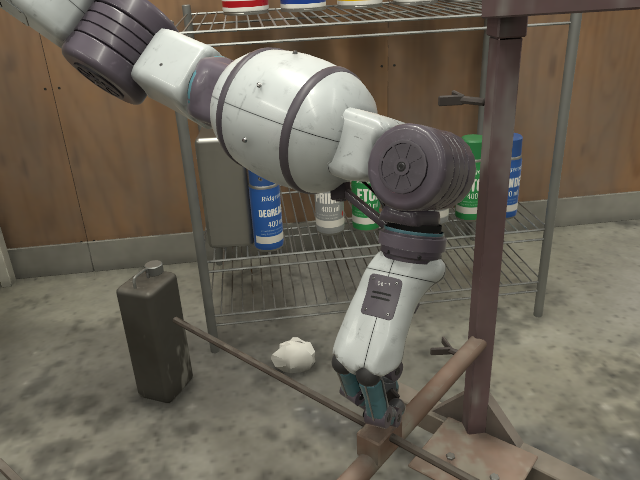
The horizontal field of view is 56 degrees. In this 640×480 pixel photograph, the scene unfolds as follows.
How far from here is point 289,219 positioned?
1.843 meters

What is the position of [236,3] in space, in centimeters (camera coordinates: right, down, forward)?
(-19.2, -54.4, 138.4)

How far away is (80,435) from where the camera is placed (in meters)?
1.191

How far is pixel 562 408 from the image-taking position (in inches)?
47.18

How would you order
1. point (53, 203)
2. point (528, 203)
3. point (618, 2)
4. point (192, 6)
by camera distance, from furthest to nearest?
point (528, 203)
point (53, 203)
point (192, 6)
point (618, 2)

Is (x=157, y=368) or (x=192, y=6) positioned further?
(x=192, y=6)

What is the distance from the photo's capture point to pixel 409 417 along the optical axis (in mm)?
735

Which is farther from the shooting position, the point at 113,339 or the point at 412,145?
the point at 113,339

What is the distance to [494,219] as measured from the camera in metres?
0.796

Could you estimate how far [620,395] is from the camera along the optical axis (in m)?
1.225

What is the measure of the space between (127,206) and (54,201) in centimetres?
20.2

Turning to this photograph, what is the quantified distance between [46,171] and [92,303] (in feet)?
1.295

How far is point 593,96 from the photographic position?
5.906 ft

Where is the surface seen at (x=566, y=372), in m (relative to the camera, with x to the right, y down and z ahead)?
(0.532, 0.286, 1.299)

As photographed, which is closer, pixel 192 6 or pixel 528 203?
pixel 192 6

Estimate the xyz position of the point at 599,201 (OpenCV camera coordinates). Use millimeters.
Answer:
(904, -125, 1947)

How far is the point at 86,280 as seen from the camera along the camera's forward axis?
178.1 cm

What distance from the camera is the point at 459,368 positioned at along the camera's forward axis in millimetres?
822

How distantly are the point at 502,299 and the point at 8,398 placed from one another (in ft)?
3.940

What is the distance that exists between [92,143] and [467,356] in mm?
1256

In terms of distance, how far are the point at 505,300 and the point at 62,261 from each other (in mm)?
1279

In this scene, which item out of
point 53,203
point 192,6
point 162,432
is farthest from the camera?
point 53,203

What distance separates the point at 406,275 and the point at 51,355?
1164mm
